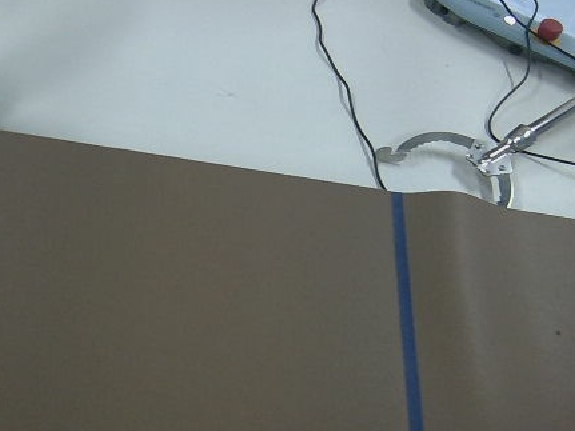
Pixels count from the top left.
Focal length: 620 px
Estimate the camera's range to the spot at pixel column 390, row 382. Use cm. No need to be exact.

44

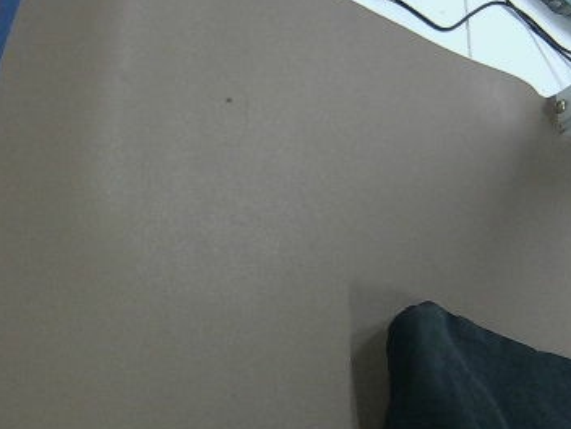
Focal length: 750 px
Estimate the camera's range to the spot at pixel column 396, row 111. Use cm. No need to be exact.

46

